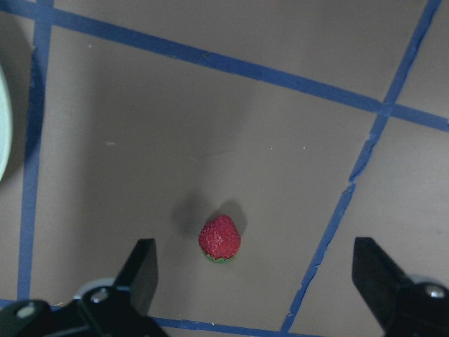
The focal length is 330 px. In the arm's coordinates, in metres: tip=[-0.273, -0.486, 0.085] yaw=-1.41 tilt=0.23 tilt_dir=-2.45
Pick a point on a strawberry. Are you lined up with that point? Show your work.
Strawberry: at (219, 239)
Going straight down, the gripper lands at: (232, 168)
Offset right in the image ≈ -0.013 m
Offset up in the image ≈ -0.049 m
Image right, in the arm's axes = (cos(yaw), sin(yaw)) = (cos(-1.41), sin(-1.41)) = (0.160, -0.987)
Image up, in the arm's axes = (-sin(yaw), cos(yaw)) = (0.987, 0.160)
Move = offset right × image right + offset up × image up = -0.013 × (0.160, -0.987) + (-0.049) × (0.987, 0.160) = (-0.050, 0.005) m
Goal = tip + move = (-0.273, -0.486) + (-0.050, 0.005) = (-0.323, -0.481) m
Distance to move = √((-0.050)² + 0.005²) = 0.050 m
Lined up (within 0.02 m)? 0.050 ≥ 0.02, so no
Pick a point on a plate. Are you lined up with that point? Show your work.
Plate: at (5, 102)
Going straight down, the gripper lands at: (232, 168)
Offset right in the image ≈ -0.135 m
Offset up in the image ≈ 0.061 m
Image right, in the arm's axes = (cos(yaw), sin(yaw)) = (cos(-1.41), sin(-1.41)) = (0.160, -0.987)
Image up, in the arm's axes = (-sin(yaw), cos(yaw)) = (0.987, 0.160)
Move = offset right × image right + offset up × image up = -0.135 × (0.160, -0.987) + 0.061 × (0.987, 0.160) = (0.039, 0.143) m
Goal = tip + move = (-0.273, -0.486) + (0.039, 0.143) = (-0.234, -0.343) m
Distance to move = √(0.039² + 0.143²) = 0.148 m
Lined up (within 0.02 m)? 0.148 ≥ 0.02, so no
